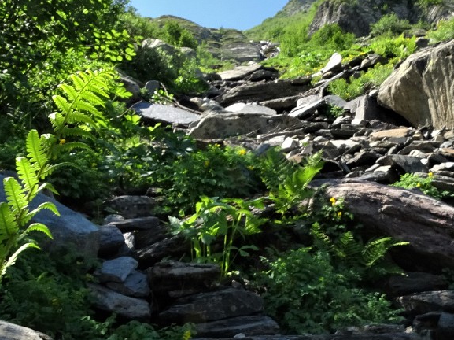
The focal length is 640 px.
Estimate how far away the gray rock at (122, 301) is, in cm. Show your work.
Opposite edges: (88, 295), (150, 314)
Physical size ≈ 36.5 cm
Size in the image = √((150 - 88)² + (314 - 295)²) = 65 px
Depth = focal length × physical size / size in the image = 640 × 36.5 / 65 = 359.4 cm
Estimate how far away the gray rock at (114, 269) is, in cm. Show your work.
Opposite edges: (95, 274), (138, 262)
Physical size ≈ 27.9 cm
Size in the image = √((138 - 95)² + (274 - 262)²) = 45 px
Depth = focal length × physical size / size in the image = 640 × 27.9 / 45 = 396.8 cm
